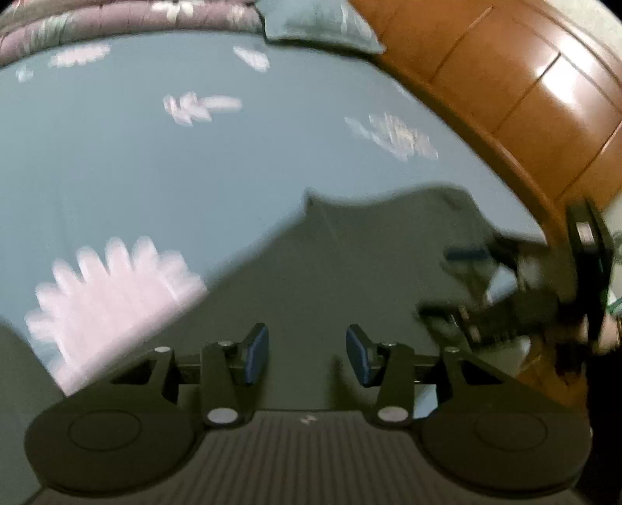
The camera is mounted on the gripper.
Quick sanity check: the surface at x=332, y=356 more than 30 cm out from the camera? No
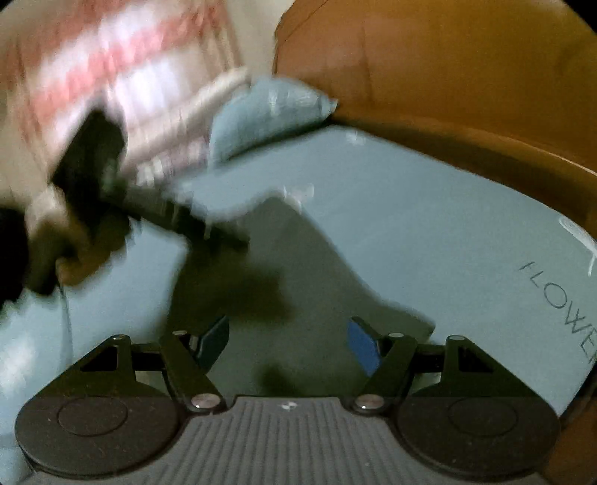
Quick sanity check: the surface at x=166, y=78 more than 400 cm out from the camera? No
